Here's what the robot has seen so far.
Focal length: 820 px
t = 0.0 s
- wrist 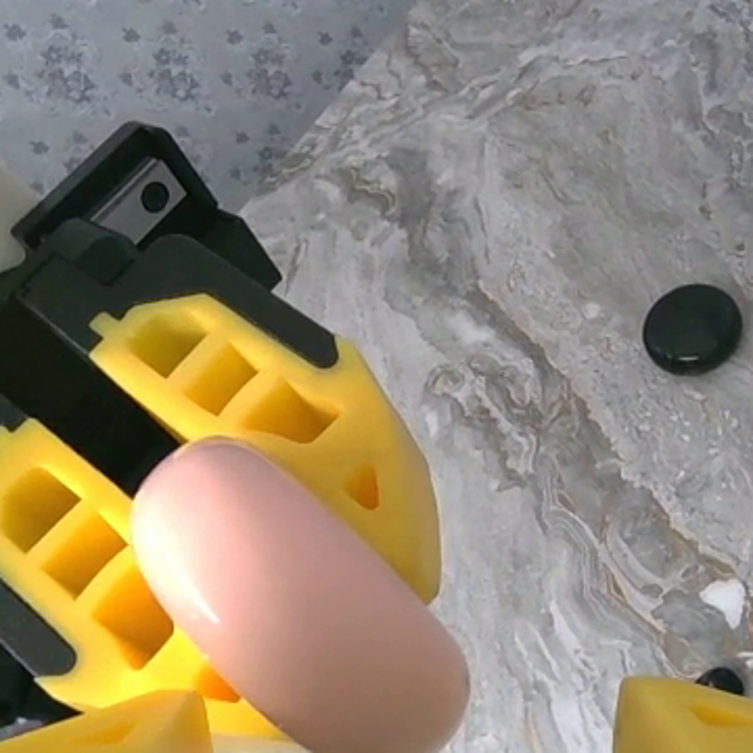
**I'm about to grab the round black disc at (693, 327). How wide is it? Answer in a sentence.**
In reality, the round black disc at (693, 327) is 47 millimetres wide.

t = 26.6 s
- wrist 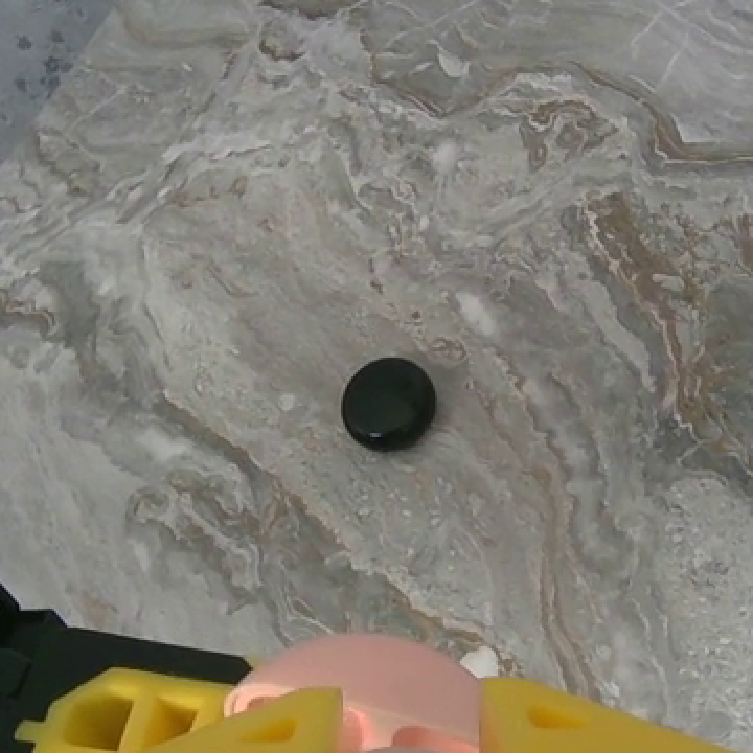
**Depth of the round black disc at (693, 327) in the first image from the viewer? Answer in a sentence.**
Relative to the camera, the round black disc at (693, 327) in the first image sits at a depth of 407 millimetres.

